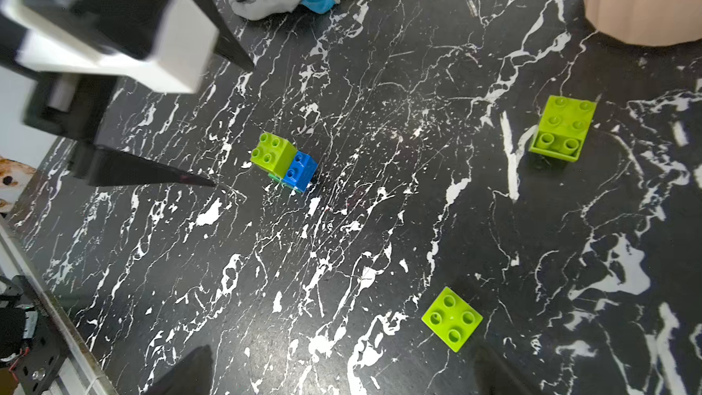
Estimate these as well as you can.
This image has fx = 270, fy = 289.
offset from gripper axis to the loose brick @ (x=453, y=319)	right by 8 centimetres; down by 7 centimetres
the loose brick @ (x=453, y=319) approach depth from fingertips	8 centimetres
